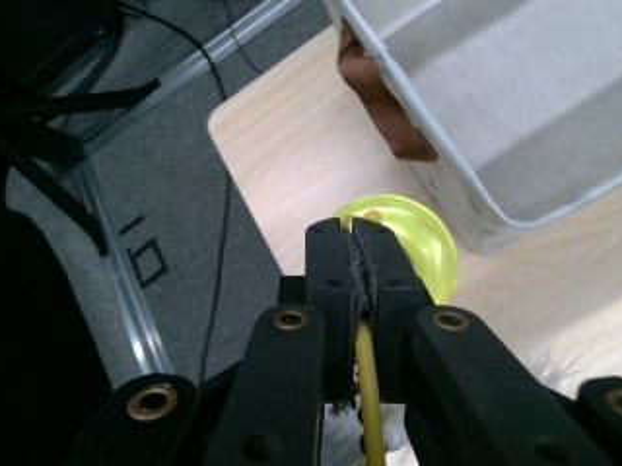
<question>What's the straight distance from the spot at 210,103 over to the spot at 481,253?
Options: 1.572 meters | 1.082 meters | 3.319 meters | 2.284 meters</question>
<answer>1.082 meters</answer>
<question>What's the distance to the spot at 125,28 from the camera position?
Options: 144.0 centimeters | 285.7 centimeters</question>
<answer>144.0 centimeters</answer>
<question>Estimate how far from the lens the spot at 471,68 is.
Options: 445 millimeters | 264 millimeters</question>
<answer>445 millimeters</answer>
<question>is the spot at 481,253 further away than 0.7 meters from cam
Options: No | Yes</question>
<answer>No</answer>
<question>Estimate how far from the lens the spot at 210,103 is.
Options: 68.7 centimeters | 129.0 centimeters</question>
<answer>129.0 centimeters</answer>
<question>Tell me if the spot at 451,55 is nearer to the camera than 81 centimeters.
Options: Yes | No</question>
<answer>Yes</answer>
